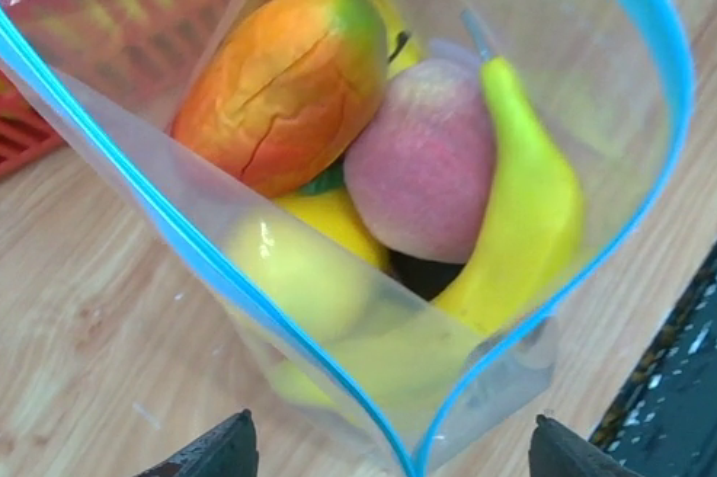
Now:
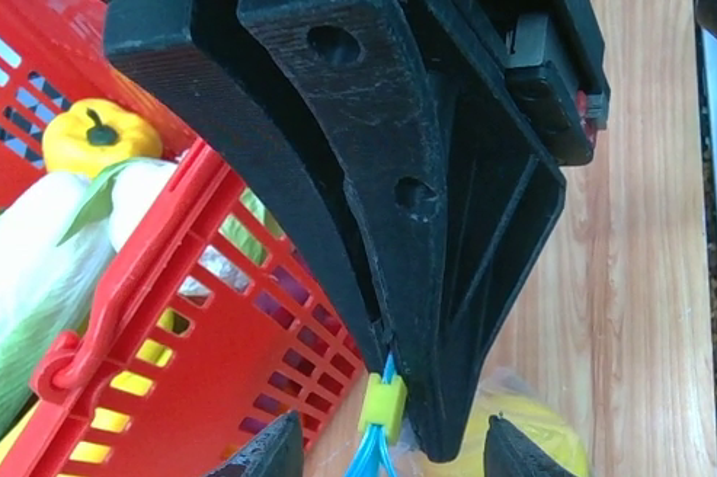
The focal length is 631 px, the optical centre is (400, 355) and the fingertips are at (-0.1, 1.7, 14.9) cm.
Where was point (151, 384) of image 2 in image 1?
out of view
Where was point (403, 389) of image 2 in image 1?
out of view
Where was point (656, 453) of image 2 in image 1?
[676, 193]
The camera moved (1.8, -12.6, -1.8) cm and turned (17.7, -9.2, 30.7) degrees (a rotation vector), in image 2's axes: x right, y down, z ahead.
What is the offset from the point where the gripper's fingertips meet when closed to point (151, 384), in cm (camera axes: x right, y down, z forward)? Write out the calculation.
In image 1: out of view, so can't triangulate
Depth by eye ≈ 27.0 cm
Right of the camera = (x − centre x) × depth / focal length = (151 − 400) × 27.0 / 631 = -10.7 cm
Down from the camera = (y − centre y) × depth / focal length = (384 − 355) × 27.0 / 631 = 1.2 cm
From the fingertips = (right, down, depth) − fingertips = (-10.7, 1.2, 27.0) − (-0.1, 1.7, 14.9) = (-10.6, -0.5, 12.1) cm
Between the fingers? no
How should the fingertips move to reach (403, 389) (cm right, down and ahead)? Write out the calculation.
In image 1: out of view, so can't triangulate
Depth by eye ≈ 14.6 cm
Right of the camera = (x − centre x) × depth / focal length = (403 − 400) × 14.6 / 631 = 0.1 cm
Down from the camera = (y − centre y) × depth / focal length = (389 − 355) × 14.6 / 631 = 0.8 cm
From the fingertips = (right, down, depth) − fingertips = (0.1, 0.8, 14.6) − (-0.1, 1.7, 14.9) = (0.2, -0.9, -0.3) cm
Between the fingers? maybe
